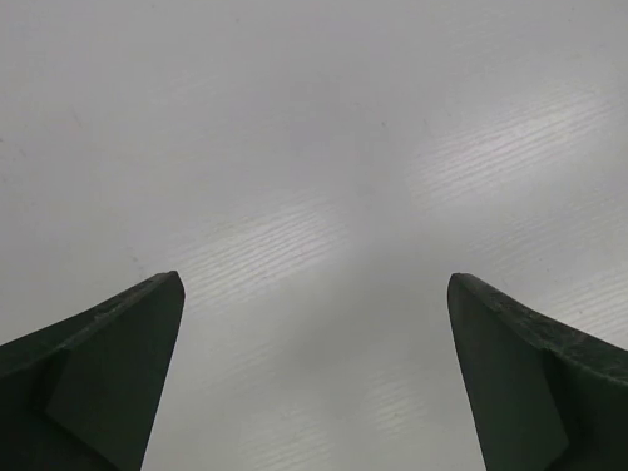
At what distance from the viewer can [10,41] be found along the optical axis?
0.340 m

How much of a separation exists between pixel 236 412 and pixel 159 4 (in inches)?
11.02

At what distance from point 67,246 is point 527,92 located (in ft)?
1.066

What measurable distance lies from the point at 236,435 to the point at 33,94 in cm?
26.6

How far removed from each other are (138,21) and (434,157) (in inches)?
8.75

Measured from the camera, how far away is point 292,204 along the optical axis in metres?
0.326

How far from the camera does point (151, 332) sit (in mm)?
128

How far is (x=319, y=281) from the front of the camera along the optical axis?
1.057ft

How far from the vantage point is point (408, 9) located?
0.330m

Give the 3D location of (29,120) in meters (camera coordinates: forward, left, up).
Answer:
(0.336, 0.193, 0.078)

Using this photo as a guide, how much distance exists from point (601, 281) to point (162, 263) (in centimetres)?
28.9

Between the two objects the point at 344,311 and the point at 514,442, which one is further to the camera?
the point at 344,311

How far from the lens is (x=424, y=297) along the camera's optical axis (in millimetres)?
318

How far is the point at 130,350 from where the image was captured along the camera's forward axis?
11.6 cm

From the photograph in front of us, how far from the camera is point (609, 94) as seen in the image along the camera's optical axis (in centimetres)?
32.0

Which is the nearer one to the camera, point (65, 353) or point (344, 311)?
point (65, 353)

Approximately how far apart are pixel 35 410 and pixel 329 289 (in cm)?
24.7

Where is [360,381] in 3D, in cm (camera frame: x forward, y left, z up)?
(31.7, -3.0, -9.4)

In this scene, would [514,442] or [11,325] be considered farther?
[11,325]

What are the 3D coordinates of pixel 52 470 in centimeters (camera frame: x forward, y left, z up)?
(8.5, 4.5, -4.0)

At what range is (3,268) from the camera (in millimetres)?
331
